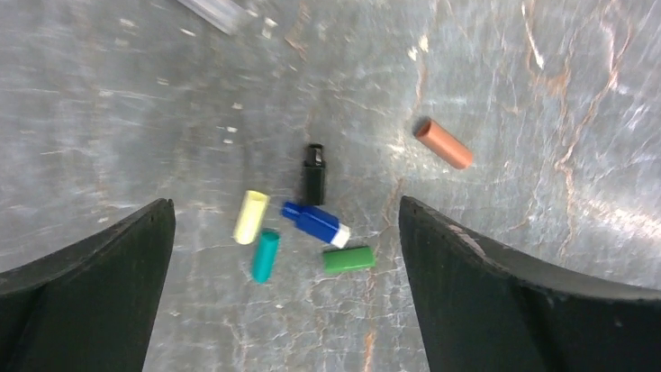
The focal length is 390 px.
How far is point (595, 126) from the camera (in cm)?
20.6
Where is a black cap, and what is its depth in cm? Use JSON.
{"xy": [314, 165], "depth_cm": 21.5}
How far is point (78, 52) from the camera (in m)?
0.208
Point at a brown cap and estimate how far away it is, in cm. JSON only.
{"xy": [431, 135], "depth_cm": 20.2}
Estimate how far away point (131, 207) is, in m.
0.237
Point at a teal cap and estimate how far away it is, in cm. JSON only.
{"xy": [269, 237], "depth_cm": 23.2}
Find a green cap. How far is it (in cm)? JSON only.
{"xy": [347, 259], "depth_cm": 23.0}
